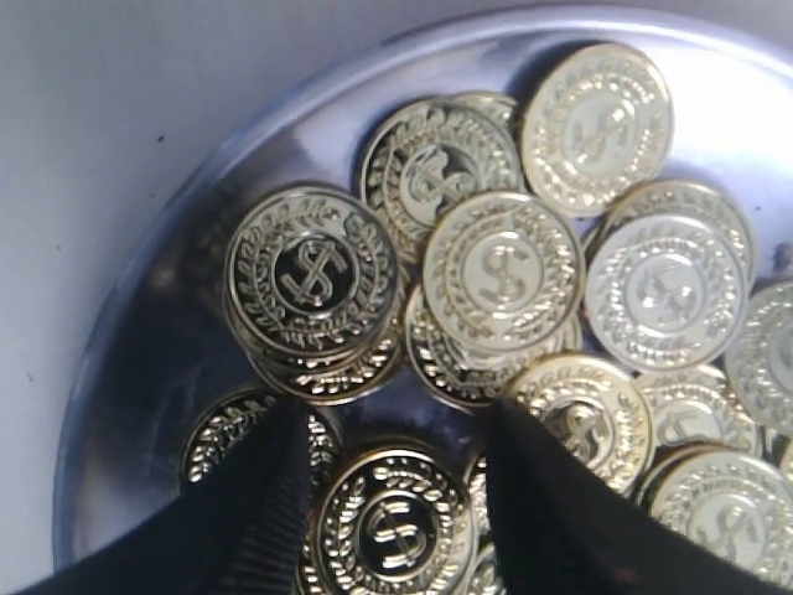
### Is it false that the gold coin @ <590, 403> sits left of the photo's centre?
yes

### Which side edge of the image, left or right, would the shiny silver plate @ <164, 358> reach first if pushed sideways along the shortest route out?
left

